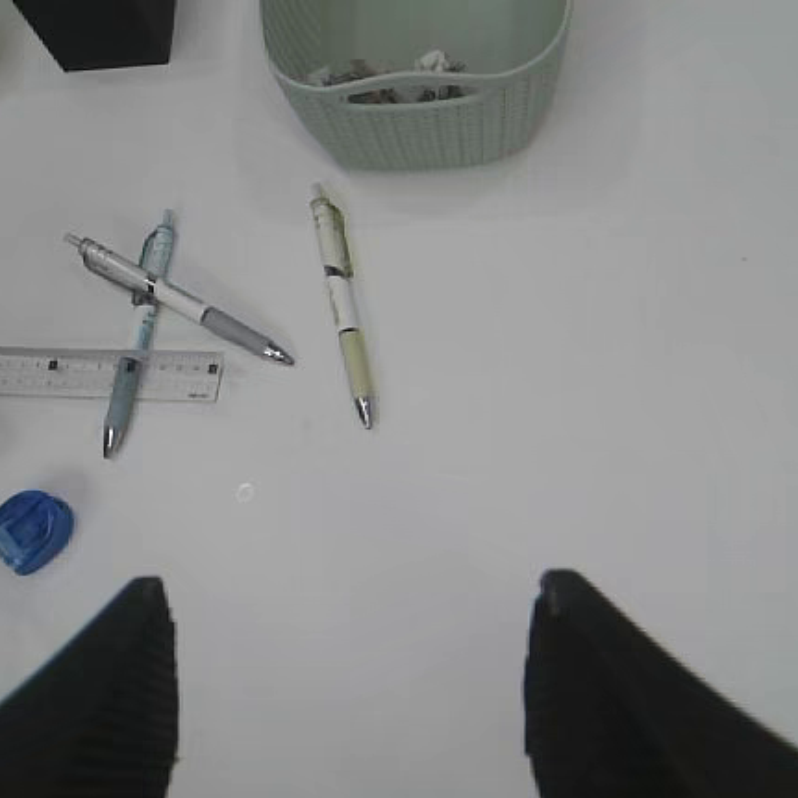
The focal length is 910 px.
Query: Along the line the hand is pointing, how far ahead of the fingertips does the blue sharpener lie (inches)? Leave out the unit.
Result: 12.4
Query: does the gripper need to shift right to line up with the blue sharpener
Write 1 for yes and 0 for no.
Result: 0
